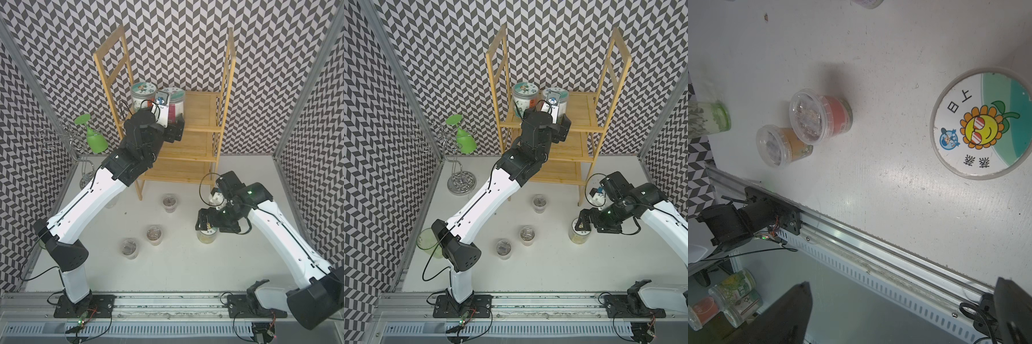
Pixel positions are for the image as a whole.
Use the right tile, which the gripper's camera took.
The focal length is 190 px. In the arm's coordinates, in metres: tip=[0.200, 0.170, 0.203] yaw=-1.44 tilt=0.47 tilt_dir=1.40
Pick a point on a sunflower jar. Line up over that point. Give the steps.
Sunflower jar: pixel (986, 124)
Going straight down, the gripper lands at: (953, 174)
Gap right in the picture ~ 0.031 m
Gap up in the picture ~ 0.069 m
Picture right, in the arm's axes = (cos(yaw), sin(yaw)) = (cos(-1.44), sin(-1.44)) = (0.130, -0.991)
Picture up, in the arm's axes = (-sin(yaw), cos(yaw)) = (0.991, 0.130)
Move = gap right * picture right + gap up * picture up = 0.031 * (0.130, -0.991) + 0.069 * (0.991, 0.130) = (0.072, -0.022) m
Goal = tip + move = (0.200, 0.170) + (0.072, -0.022) = (0.272, 0.148) m
Length of the move = sqrt(0.072**2 + (-0.022)**2) = 0.075 m
Already lined up (within 0.02 m)? 0.075 >= 0.02, so no
